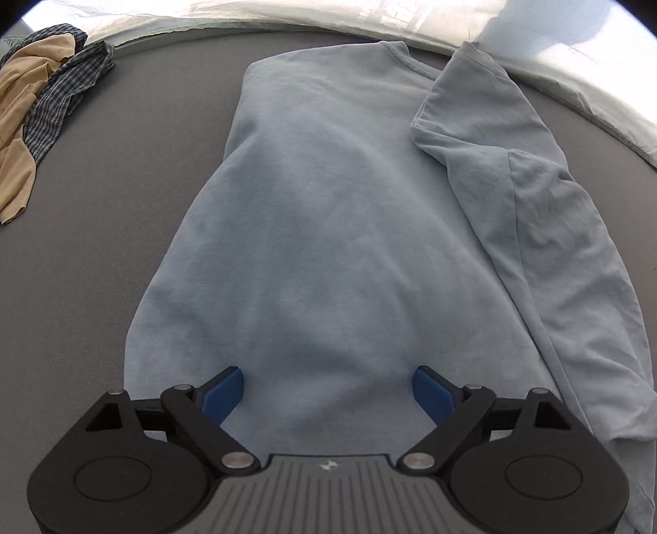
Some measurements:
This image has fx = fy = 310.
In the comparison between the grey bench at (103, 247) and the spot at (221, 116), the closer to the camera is the grey bench at (103, 247).
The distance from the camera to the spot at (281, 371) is 0.149 meters.
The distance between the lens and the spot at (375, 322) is 0.149 meters.
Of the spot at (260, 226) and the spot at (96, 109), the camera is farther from the spot at (96, 109).
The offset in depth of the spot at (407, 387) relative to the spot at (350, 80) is -0.075 meters.
